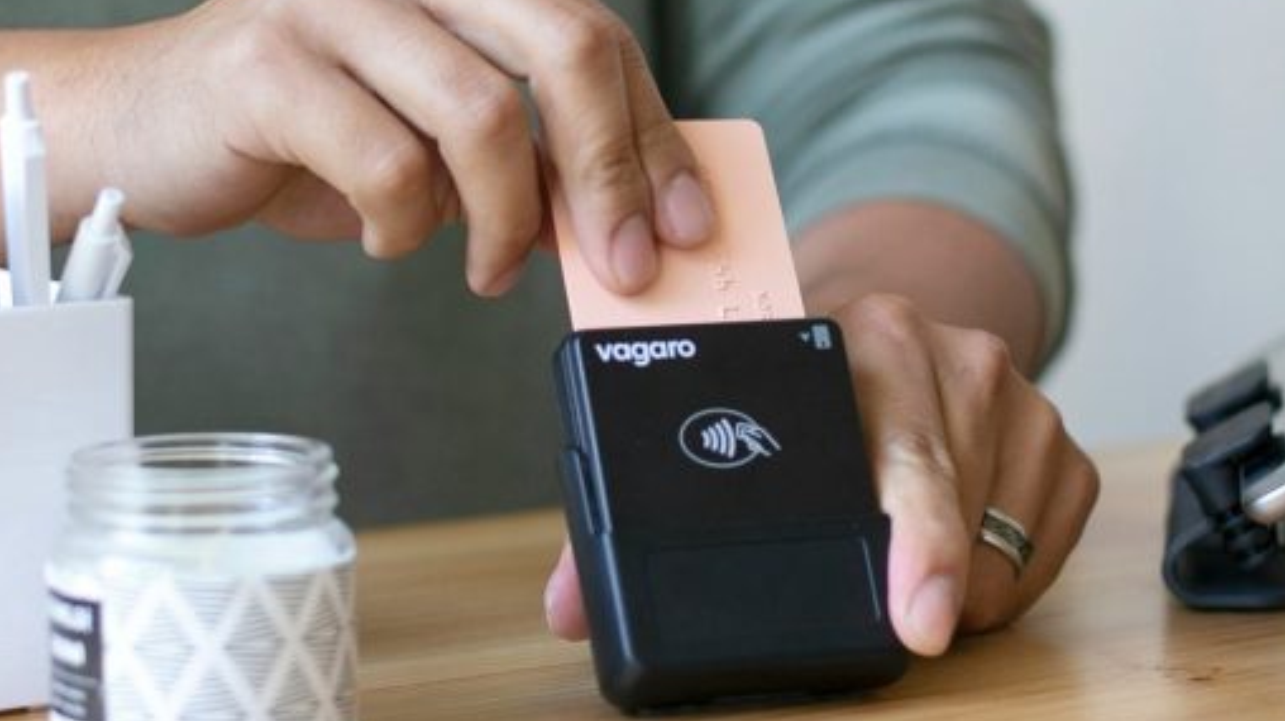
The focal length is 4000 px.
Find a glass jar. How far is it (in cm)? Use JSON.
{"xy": [203, 605], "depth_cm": 78.8}
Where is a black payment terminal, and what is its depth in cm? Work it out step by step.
Pixel: (722, 512)
Opposite edges: (669, 330), (777, 694)
Span in the image = √((777 - 669)² + (694 - 330)²) = 380 px
True span ≈ 8.1 cm
Depth = focal length · true span / span in the image = 4000 · 8.1 / 380 = 85.3 cm
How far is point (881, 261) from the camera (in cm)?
116.7
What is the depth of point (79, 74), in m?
0.95
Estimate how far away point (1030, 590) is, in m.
0.94
